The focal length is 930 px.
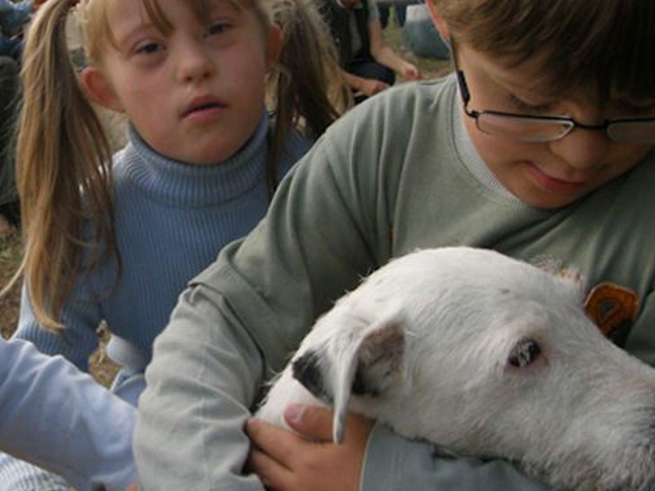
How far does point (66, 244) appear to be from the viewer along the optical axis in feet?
8.52

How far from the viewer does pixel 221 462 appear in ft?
5.41

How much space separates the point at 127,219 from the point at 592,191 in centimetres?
139

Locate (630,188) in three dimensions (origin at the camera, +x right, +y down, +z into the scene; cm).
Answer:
(53, -11, 177)

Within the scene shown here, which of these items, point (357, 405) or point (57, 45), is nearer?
point (357, 405)

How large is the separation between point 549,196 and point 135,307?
4.45 ft

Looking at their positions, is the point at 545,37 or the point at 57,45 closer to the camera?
the point at 545,37

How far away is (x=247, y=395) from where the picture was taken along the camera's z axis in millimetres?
1958

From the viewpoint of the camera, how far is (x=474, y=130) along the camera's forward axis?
6.27 feet

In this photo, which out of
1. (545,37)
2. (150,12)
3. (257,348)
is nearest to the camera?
(545,37)

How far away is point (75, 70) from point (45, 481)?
4.16 ft

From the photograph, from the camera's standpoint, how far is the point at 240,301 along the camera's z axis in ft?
6.48

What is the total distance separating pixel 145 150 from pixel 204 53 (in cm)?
37

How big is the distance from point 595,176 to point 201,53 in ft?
3.85

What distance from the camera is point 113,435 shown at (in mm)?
2111

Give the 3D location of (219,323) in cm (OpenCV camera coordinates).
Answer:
(-23, 16, 194)

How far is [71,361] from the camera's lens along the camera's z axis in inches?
107

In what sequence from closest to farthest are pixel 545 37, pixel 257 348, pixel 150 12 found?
pixel 545 37 → pixel 257 348 → pixel 150 12

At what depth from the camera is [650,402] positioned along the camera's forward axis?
5.27ft

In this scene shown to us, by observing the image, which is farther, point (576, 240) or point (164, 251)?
point (164, 251)

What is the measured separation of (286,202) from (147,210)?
2.48 ft

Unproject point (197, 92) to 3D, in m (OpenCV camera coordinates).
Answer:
(-0.35, -0.42, 2.48)

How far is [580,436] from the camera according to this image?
163 cm
